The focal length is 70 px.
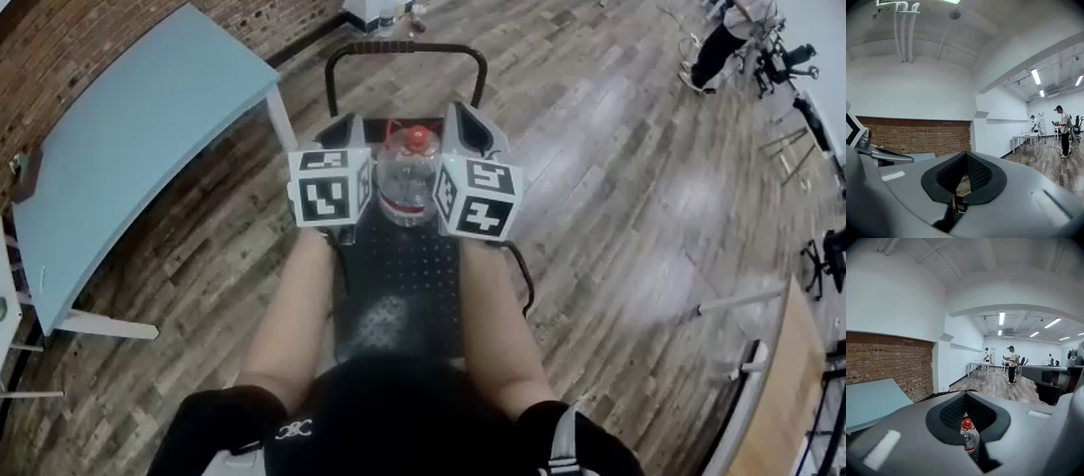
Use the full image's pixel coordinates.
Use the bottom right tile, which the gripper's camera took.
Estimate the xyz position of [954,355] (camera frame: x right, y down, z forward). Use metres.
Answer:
(-0.366, -0.073, 2.421)

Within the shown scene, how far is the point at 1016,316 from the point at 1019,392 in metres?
3.742

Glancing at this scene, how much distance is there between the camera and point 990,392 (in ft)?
6.554

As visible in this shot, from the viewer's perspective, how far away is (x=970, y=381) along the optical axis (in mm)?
2789

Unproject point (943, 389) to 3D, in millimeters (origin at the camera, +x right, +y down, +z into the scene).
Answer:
(-520, 791, 1551)

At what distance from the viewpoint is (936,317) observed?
136.4 centimetres

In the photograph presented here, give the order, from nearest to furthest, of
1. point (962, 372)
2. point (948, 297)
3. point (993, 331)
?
point (948, 297), point (962, 372), point (993, 331)

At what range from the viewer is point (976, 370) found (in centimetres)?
485.6

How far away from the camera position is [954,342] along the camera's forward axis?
2.201m

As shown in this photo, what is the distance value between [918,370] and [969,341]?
2.596 m

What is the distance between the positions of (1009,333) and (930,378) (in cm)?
649.4

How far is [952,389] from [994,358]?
17.267 feet

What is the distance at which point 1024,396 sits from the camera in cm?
156.0

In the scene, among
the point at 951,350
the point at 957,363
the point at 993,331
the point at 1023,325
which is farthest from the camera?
the point at 993,331

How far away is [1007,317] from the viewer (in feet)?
10.923

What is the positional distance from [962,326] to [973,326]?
1.431 meters

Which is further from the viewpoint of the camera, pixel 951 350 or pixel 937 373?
pixel 951 350

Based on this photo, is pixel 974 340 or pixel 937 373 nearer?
pixel 937 373

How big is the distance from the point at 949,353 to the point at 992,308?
5.500 feet

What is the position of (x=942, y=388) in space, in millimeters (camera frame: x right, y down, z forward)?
(-526, 762, 1542)

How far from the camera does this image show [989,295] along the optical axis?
1.062 metres

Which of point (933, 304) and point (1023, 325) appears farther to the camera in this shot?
point (1023, 325)

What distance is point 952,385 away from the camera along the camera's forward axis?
2381mm
